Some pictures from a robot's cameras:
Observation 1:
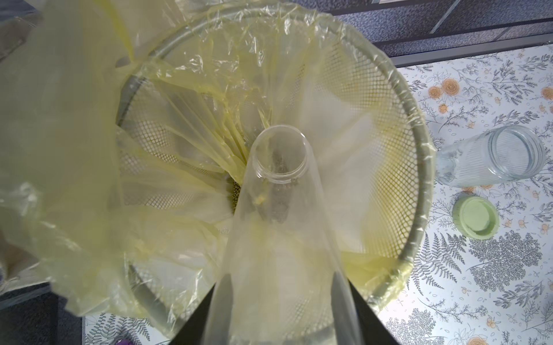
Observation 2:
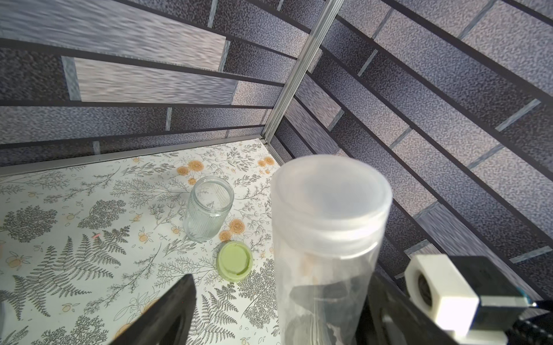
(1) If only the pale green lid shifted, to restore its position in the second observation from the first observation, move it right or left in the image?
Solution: Left
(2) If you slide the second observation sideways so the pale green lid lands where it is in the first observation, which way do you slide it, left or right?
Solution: Right
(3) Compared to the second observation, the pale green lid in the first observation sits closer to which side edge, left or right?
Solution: Right
